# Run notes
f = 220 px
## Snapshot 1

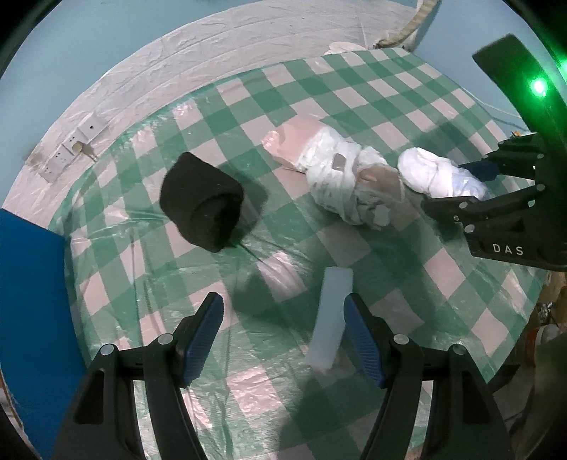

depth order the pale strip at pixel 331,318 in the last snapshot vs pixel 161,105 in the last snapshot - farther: pixel 161,105 in the last snapshot
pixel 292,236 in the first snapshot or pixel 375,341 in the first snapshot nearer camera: pixel 375,341 in the first snapshot
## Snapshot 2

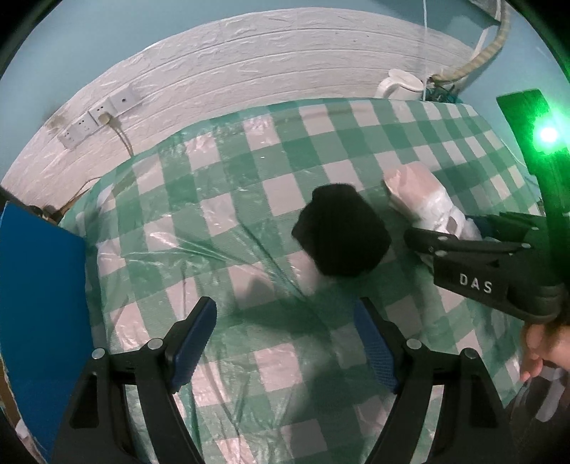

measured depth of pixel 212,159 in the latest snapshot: 0.193 metres
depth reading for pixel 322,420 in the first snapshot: 0.109 metres
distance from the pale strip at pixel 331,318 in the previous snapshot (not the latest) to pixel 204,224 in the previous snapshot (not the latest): 0.100 metres
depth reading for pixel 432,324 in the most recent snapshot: 0.153 metres
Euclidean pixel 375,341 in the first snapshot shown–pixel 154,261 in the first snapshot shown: 0.174 metres
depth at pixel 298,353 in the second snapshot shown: 0.151 metres
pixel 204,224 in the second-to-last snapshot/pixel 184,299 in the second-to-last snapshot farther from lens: pixel 184,299 in the second-to-last snapshot
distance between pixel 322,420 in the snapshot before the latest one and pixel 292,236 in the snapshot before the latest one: 0.141 metres
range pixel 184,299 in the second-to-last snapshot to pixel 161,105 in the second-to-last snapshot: 0.683 metres
